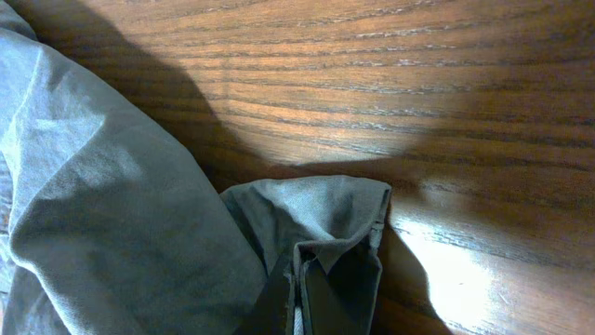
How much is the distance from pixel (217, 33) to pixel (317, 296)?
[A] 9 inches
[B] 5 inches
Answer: [B] 5 inches
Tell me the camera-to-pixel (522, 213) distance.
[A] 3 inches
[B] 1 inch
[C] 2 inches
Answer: [A] 3 inches
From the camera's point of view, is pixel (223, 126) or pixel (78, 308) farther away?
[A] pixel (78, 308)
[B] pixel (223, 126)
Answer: [B] pixel (223, 126)
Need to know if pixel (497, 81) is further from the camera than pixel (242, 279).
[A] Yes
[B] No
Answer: [B] No
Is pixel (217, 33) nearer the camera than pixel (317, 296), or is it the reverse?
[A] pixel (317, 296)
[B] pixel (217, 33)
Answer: [A] pixel (317, 296)
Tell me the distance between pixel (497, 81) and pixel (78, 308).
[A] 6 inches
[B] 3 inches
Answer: [A] 6 inches
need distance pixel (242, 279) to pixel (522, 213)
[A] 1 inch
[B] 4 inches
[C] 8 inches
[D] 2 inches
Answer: [B] 4 inches
